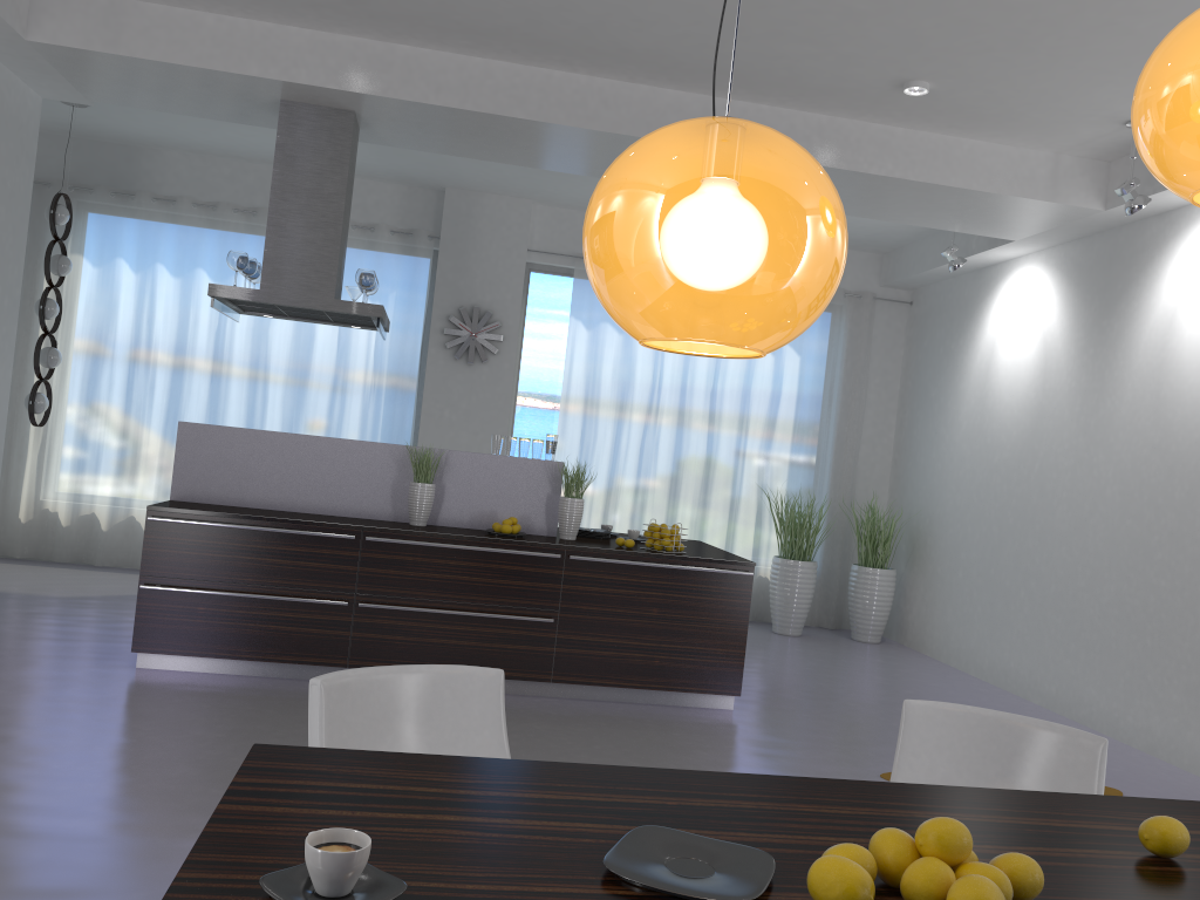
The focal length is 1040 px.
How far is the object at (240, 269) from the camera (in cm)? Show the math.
Edge pixels: (237, 251), (237, 286)
Real span ≈ 20.8 cm
Span in the image = 286 − 251 = 35 px
Depth = focal length × real span / span in the image = 1040 × 20.8 / 35 = 618.1 cm
